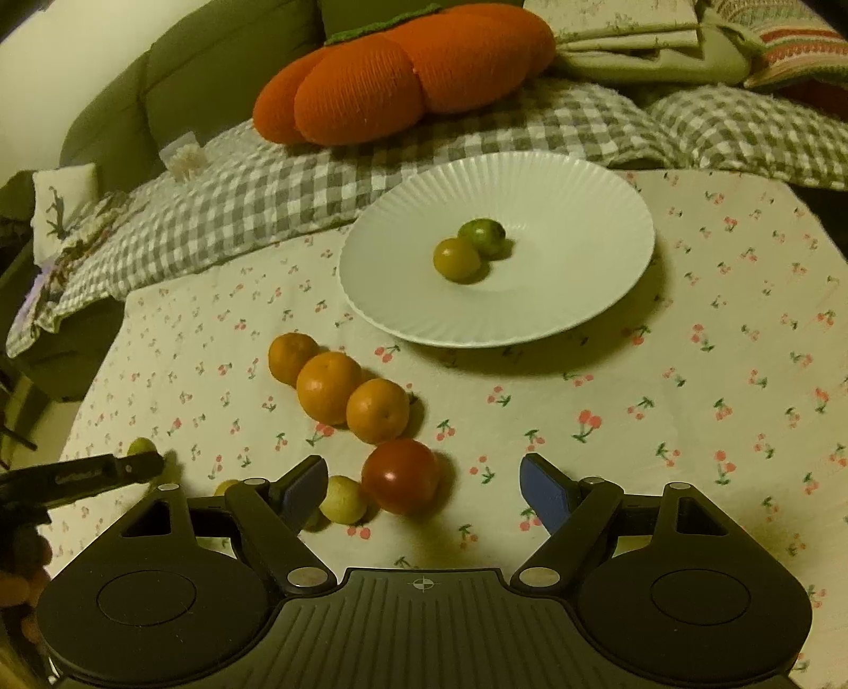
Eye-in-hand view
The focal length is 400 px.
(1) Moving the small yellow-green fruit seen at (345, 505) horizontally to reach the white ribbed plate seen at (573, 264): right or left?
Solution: right
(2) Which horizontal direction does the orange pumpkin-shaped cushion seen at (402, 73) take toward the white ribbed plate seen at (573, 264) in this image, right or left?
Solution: right
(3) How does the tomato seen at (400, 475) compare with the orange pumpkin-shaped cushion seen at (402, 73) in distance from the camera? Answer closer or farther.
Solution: closer
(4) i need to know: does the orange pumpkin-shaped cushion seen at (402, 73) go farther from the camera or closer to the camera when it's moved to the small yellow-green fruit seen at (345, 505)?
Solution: closer
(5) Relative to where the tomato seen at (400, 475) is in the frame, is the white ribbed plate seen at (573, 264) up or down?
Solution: up
